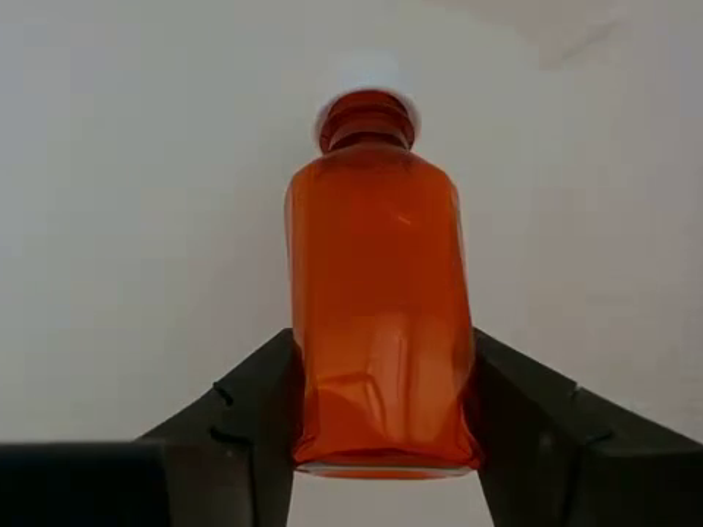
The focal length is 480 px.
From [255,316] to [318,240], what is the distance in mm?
92

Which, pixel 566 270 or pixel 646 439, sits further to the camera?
pixel 566 270

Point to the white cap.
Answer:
(365, 81)

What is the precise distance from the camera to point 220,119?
0.576 feet

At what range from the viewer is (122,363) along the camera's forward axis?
0.161 metres

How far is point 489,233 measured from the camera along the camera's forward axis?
0.659ft

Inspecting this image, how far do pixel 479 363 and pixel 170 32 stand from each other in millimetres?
163

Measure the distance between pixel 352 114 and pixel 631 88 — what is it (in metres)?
0.175

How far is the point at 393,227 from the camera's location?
9.0 centimetres

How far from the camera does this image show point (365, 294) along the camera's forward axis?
86 millimetres

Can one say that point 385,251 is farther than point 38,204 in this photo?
No

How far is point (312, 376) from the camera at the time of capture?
0.081m

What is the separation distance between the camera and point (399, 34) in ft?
0.648

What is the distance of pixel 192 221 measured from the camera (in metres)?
0.170

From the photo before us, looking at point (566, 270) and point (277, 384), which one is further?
point (566, 270)

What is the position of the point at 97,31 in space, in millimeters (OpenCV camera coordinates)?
(-92, -84, 165)

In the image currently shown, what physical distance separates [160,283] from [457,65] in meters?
0.151

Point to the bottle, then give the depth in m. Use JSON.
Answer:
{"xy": [377, 293], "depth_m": 0.086}

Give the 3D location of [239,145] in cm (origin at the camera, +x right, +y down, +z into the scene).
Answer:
(-4.2, -4.4, 17.6)
